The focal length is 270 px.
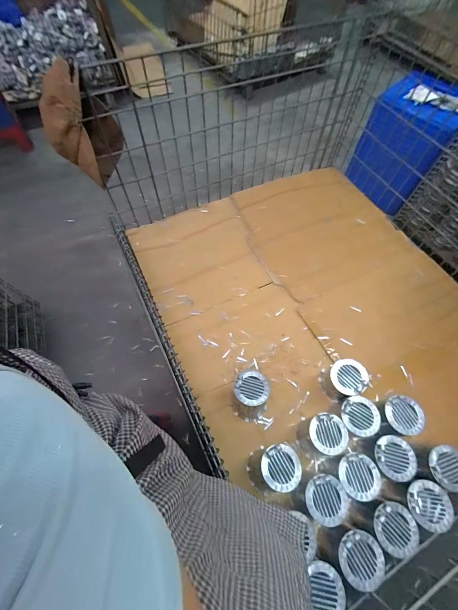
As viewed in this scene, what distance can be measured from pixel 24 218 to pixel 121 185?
1.201 m

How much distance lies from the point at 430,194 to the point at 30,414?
5.319 feet

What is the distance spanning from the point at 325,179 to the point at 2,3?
2264 millimetres

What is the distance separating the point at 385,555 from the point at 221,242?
0.929 meters

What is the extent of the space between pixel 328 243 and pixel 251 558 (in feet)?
3.059

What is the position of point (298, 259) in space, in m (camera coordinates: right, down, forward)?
(0.249, -0.165, 0.970)

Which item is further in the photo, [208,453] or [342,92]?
[342,92]

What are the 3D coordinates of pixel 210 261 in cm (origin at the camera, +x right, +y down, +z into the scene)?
(-6.7, -15.5, 97.2)

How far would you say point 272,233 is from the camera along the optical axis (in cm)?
102.1

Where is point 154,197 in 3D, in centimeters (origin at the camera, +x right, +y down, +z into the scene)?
(-27.2, -39.2, 98.4)

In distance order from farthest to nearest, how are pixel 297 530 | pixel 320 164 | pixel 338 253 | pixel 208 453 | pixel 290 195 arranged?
pixel 320 164 > pixel 290 195 > pixel 338 253 > pixel 208 453 > pixel 297 530

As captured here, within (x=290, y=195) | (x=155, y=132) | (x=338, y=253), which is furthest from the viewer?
(x=290, y=195)

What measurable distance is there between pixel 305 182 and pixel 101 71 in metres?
1.715

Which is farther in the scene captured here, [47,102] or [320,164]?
[320,164]

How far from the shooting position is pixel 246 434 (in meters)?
0.704

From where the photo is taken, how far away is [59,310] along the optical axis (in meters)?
1.301

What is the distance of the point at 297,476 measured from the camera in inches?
22.45

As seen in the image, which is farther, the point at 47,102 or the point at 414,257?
the point at 414,257

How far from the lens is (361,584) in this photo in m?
0.495

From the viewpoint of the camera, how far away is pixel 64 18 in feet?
6.068

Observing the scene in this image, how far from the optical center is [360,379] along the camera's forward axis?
0.662m

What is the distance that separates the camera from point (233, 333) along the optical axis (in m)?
0.842

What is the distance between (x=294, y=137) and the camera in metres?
1.059
